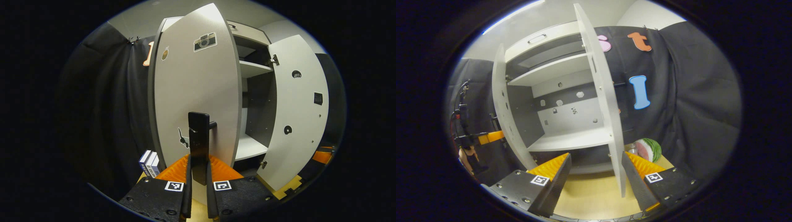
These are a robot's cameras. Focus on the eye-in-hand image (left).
Question: In three-dimensional space, how far apart are the double-door shoe cabinet at 252,102 and the point at 160,51?
Answer: 0.567 m or so.

Question: Find the depth of the double-door shoe cabinet at 252,102.
Answer: About 0.546 m.

Question: How far back from the lens is the point at 160,51?
Answer: Close to 0.226 m.

Question: I want to know how far the point at 155,64 is from the camera.
Answer: Approximately 0.253 m.

Question: Which is at less depth: the point at 160,71 or the point at 266,122?
Answer: The point at 160,71 is nearer the lens.

